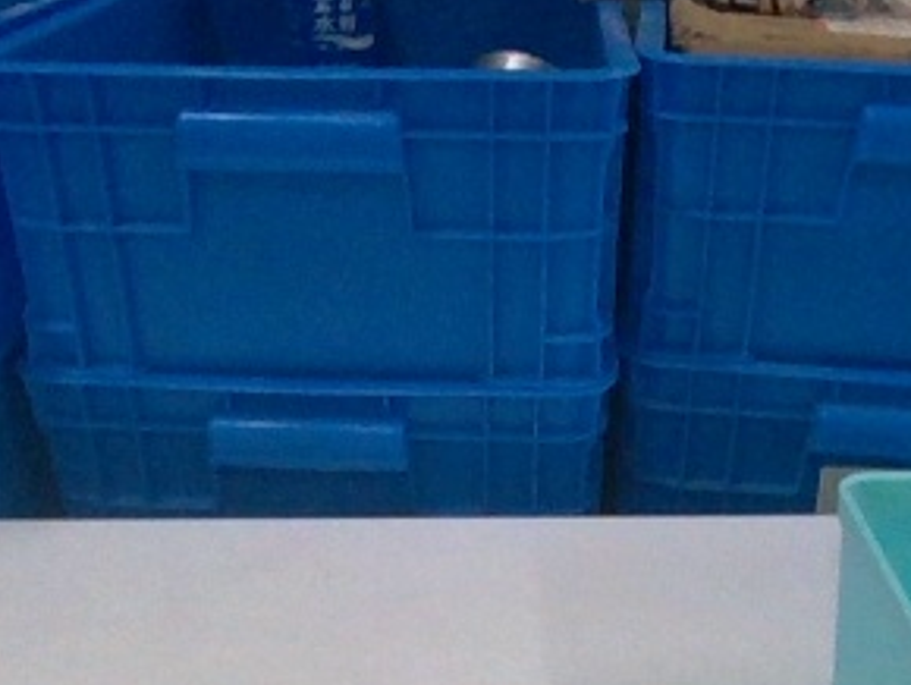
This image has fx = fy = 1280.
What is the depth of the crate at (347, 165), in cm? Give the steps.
True size ≈ 29.3 cm
Edges: (0, 162), (619, 169)
Apparent size = √((619 - 0)² + (169 - 162)²) = 619 px
Depth = focal length × true size / apparent size = 1280 × 29.3 / 619 = 60.6 cm
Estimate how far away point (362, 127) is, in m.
0.57
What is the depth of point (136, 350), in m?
0.65
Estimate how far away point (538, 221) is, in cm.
61.4
